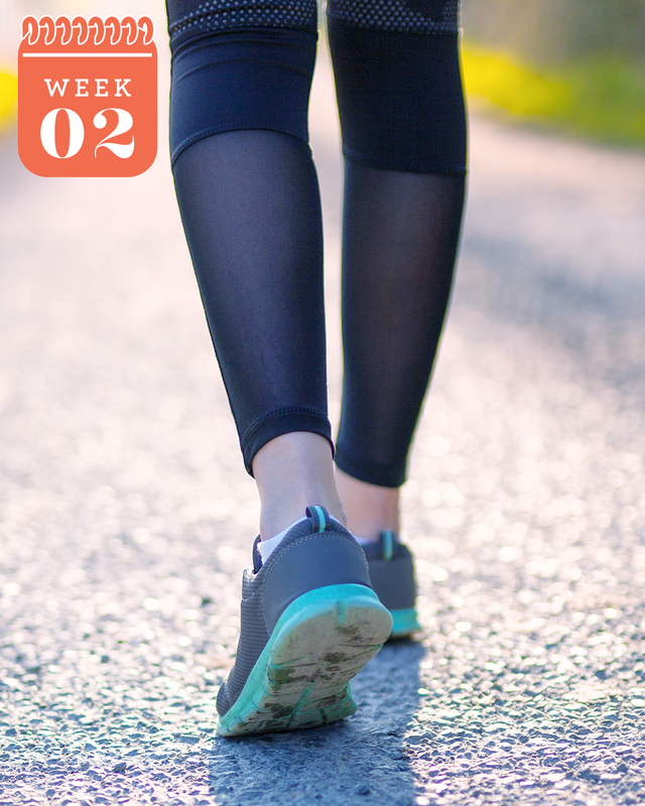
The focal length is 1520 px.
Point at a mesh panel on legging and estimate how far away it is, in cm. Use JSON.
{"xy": [261, 275], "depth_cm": 111.2}
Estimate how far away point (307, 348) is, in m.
1.118
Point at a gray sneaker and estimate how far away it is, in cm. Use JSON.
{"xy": [301, 632], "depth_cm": 103.5}
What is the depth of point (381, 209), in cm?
130.4
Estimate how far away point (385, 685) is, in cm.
129.4
